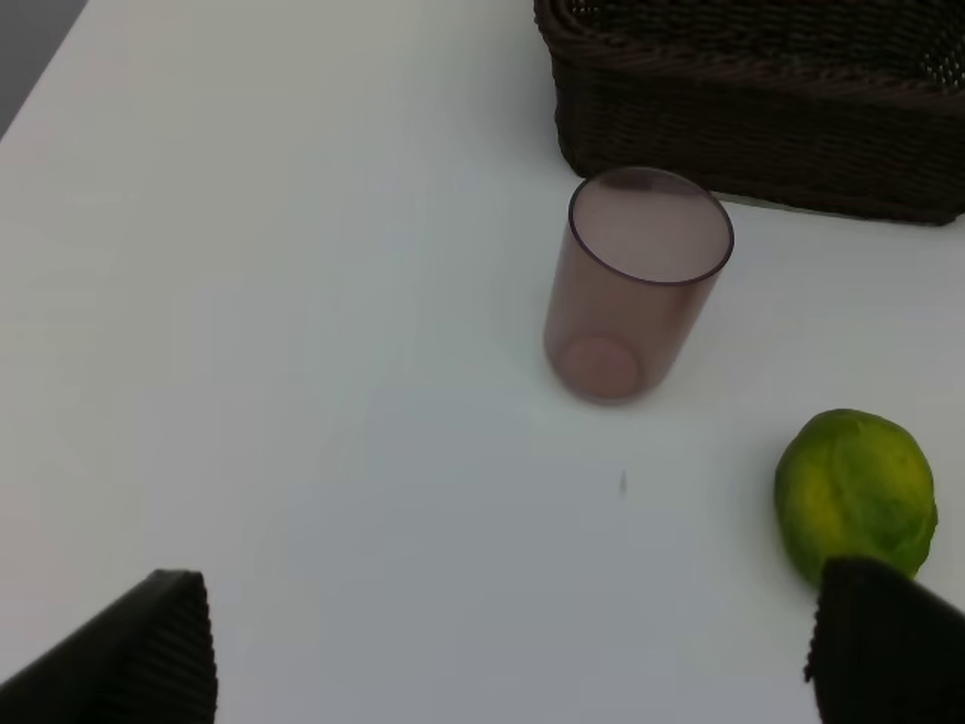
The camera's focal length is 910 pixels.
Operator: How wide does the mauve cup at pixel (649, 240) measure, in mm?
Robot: 64 mm
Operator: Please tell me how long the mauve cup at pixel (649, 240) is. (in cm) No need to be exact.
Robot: 11 cm
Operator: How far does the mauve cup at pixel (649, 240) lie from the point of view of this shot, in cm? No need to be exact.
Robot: 41 cm
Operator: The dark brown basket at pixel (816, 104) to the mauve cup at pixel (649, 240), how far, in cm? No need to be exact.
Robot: 13 cm
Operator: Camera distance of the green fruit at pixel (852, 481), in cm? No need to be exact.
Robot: 36 cm
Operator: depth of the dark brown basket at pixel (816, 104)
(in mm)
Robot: 459 mm
